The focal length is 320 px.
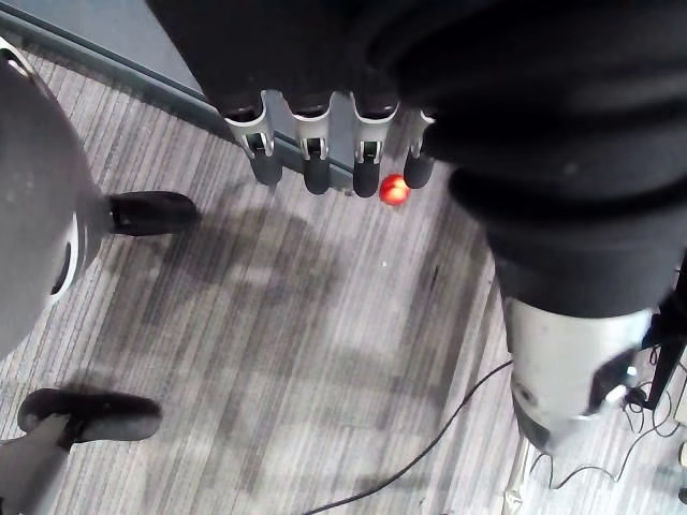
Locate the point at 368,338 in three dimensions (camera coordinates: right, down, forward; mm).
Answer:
(33, 151, 685)

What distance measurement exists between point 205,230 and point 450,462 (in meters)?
0.759

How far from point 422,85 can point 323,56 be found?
0.027m

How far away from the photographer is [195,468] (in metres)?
0.585

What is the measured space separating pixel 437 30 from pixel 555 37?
19mm

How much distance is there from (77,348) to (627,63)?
0.684 metres

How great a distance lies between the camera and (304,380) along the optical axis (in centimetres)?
64.3

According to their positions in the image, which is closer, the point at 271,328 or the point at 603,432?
the point at 271,328

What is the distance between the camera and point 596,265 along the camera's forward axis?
6.1 cm

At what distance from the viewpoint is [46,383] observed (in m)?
0.502

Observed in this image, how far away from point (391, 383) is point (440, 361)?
134mm

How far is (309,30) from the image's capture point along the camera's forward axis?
7.1cm

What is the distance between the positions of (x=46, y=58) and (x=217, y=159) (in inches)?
9.99

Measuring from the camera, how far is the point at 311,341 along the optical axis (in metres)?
0.644

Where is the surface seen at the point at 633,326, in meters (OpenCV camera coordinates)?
(0.064, 0.014, 0.074)

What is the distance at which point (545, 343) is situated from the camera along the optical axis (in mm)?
83

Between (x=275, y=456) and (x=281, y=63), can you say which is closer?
(x=281, y=63)

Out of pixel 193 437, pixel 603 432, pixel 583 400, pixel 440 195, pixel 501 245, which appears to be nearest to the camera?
pixel 501 245

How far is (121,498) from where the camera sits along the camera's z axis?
0.548 meters

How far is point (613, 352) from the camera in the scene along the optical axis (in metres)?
0.078

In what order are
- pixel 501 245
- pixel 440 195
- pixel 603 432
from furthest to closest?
1. pixel 603 432
2. pixel 440 195
3. pixel 501 245

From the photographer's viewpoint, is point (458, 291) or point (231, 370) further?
point (458, 291)

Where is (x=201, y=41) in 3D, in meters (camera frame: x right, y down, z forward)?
(-0.034, -0.050, 0.072)
